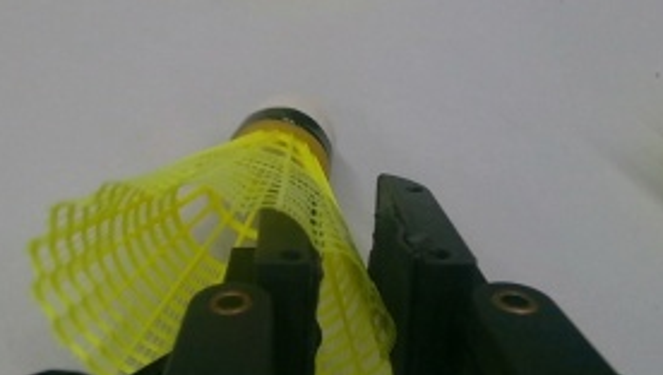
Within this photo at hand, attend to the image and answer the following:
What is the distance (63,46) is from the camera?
0.167 meters

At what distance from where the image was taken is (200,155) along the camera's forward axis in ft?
0.463

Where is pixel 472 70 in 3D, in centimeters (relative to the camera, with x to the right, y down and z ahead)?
(5.0, -4.2, 19.0)

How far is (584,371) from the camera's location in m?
0.059

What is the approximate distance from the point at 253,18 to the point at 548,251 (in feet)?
0.412

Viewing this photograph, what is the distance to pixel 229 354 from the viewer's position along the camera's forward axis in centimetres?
6.0

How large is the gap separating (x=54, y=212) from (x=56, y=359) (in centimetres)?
3.6

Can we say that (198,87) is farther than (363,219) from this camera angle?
Yes

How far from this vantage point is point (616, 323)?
143mm

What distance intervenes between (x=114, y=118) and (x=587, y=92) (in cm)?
16.2

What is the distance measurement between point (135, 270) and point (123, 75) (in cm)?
8.0

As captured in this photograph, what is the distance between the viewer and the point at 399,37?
0.194 meters

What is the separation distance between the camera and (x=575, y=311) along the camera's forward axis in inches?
5.62

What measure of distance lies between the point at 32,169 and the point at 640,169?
18.7cm

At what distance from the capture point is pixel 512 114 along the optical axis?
0.180 meters

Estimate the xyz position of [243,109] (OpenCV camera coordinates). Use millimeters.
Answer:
(-28, -25, 164)

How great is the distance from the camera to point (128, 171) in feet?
0.477

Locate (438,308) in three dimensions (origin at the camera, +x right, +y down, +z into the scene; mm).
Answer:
(15, 17, 75)

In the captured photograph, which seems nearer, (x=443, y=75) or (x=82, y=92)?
(x=82, y=92)

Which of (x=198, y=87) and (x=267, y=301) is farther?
(x=198, y=87)

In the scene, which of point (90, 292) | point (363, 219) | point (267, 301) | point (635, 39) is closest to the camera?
point (267, 301)

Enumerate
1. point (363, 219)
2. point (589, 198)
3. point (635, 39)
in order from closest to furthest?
point (363, 219), point (589, 198), point (635, 39)
